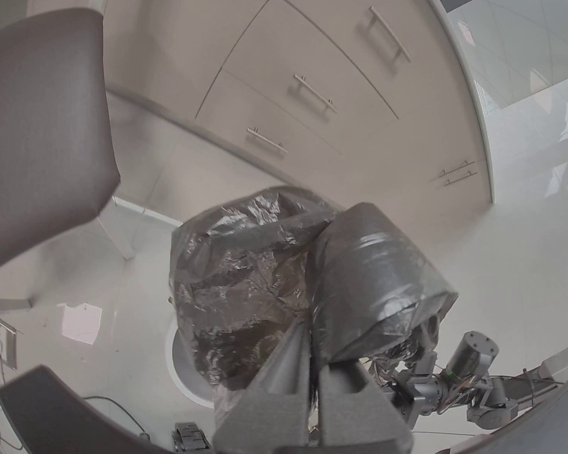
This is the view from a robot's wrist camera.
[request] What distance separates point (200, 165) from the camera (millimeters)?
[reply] About 672 mm.
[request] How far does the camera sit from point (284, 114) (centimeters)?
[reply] 53.1 cm from the camera.
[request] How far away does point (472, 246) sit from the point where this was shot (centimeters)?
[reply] Close to 72.2 cm.
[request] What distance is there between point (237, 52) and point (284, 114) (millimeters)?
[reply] approx 218 mm
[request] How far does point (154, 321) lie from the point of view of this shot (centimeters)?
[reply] I'd say 46.6 cm.
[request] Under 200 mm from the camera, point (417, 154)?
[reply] No.
